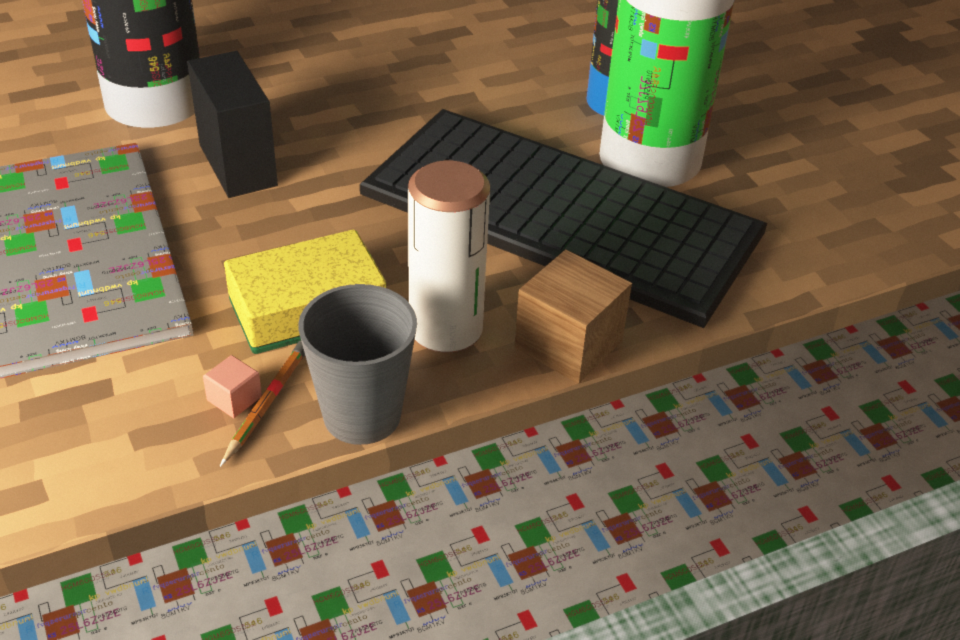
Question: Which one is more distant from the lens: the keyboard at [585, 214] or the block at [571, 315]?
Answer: keyboard

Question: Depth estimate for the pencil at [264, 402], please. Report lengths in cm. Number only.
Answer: 80.3

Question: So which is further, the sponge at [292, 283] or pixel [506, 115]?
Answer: pixel [506, 115]

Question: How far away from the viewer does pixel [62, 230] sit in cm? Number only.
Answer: 92.1

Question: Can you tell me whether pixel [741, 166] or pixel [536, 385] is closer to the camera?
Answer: pixel [536, 385]

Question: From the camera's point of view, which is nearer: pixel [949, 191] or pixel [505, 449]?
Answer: pixel [949, 191]

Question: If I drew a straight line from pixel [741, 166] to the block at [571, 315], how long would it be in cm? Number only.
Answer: 30.8

